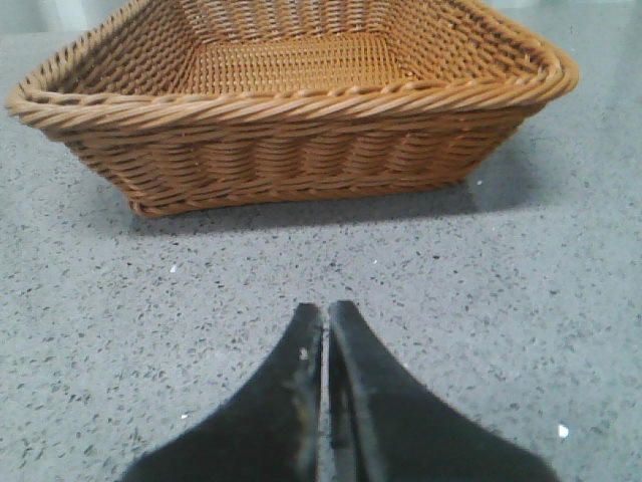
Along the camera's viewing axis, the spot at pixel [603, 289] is 19 centimetres out.
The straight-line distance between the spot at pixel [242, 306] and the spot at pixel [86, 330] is 6 centimetres.
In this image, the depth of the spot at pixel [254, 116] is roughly 19 centimetres.
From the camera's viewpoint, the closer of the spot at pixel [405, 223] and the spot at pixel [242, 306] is the spot at pixel [242, 306].
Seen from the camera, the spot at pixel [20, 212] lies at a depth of 26 centimetres.
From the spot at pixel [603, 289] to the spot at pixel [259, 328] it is 13 centimetres.
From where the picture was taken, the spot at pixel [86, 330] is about 19 centimetres away.
